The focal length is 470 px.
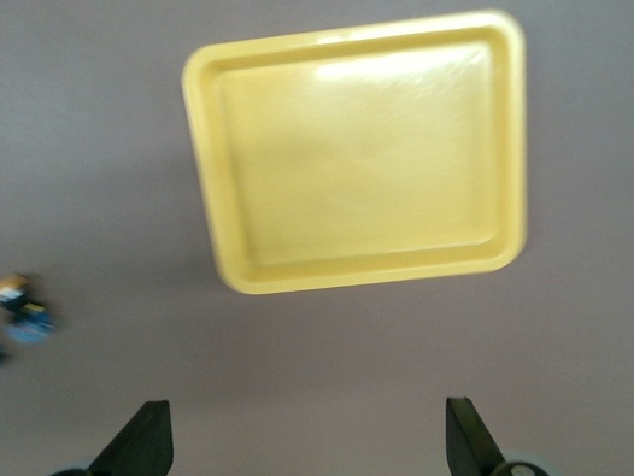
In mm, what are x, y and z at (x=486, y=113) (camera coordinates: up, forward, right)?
(130, 479, 177)

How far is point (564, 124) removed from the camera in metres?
0.475

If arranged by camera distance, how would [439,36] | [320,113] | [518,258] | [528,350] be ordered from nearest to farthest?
[439,36]
[320,113]
[518,258]
[528,350]

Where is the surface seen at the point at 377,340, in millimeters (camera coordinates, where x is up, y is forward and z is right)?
(-125, 568, 75)

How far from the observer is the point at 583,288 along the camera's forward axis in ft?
1.736

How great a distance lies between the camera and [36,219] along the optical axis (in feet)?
1.802

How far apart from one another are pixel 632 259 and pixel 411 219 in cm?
26.0

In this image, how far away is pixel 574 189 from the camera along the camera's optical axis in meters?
0.495

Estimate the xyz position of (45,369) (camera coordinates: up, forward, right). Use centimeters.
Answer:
(-16.9, 61.2, -34.8)

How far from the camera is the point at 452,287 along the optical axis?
0.540 metres

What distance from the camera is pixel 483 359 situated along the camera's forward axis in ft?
1.858

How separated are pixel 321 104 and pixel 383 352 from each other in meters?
0.303

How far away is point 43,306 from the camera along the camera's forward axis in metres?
0.582

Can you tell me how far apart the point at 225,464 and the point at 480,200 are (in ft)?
1.587

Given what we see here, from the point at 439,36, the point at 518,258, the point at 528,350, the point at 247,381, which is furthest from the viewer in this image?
the point at 247,381

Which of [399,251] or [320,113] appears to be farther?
[399,251]

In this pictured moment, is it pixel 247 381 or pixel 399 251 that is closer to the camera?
pixel 399 251

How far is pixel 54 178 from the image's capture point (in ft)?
1.748

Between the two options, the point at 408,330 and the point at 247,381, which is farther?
the point at 247,381

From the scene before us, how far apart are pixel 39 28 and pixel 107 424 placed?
19.13 inches

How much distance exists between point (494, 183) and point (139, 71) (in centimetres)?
39.5

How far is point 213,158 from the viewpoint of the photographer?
491 mm

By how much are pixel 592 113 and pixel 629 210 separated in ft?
0.390
